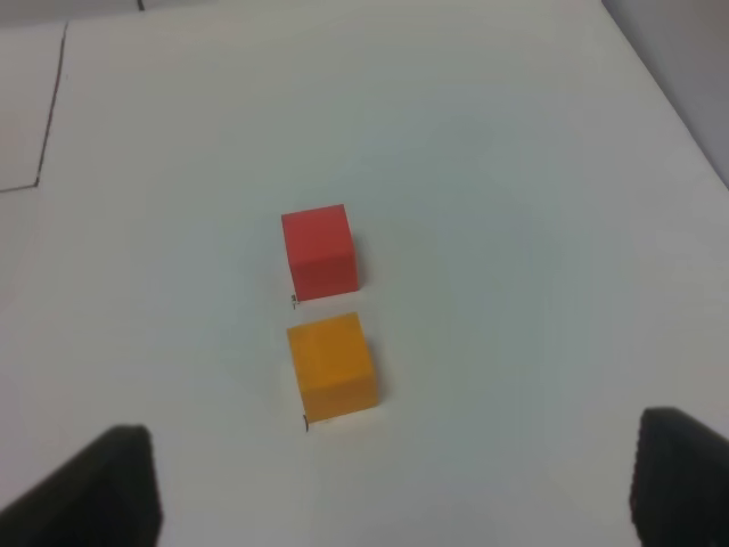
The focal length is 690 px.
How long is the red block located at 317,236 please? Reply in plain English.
Measured along its longest side, the red block located at 317,236 is about 5.6 cm.
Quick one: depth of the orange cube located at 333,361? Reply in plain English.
Along the camera's viewing axis, the orange cube located at 333,361 is 37.3 cm out.
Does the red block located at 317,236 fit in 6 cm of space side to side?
yep
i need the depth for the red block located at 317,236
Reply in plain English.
The red block located at 317,236 appears at a camera distance of 42.4 cm.
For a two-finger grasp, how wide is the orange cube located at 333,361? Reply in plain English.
Edge to edge, the orange cube located at 333,361 spans 4.0 cm.
